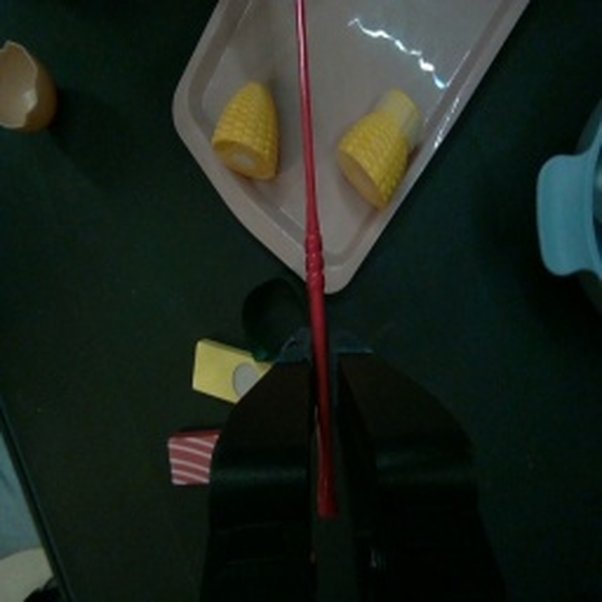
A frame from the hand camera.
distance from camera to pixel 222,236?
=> About 0.256 metres from the camera.
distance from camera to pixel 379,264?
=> About 0.225 metres from the camera.
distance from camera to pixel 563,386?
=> About 0.202 metres from the camera.
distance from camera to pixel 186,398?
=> About 0.268 metres from the camera.
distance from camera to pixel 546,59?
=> About 0.201 metres from the camera.
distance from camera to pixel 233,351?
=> About 0.249 metres from the camera.
